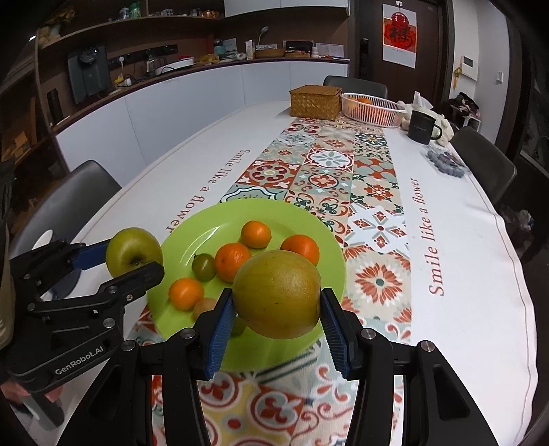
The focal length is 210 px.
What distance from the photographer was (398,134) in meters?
0.563

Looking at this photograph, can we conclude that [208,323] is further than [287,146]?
No

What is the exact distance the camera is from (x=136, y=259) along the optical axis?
0.426 ft

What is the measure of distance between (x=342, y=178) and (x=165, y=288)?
0.337 metres

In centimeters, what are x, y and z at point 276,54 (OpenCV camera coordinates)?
(-1.5, -156.3, 131.8)

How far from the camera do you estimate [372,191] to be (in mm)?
339

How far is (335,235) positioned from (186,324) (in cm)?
20.9

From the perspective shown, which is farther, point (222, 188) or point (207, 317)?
point (222, 188)

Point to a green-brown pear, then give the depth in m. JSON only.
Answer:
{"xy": [277, 293], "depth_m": 0.093}

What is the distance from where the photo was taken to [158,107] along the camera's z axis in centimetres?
86.7

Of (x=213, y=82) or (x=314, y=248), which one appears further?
(x=213, y=82)

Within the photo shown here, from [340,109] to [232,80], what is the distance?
1203 mm

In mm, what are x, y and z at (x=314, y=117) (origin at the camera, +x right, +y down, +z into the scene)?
(125, -408, 641)

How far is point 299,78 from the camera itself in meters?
1.377

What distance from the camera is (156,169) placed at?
1.487 feet

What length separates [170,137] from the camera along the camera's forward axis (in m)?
1.035

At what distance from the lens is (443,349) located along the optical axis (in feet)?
0.500

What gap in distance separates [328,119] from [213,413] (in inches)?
30.70

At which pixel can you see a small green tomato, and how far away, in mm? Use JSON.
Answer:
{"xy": [203, 266], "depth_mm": 215}
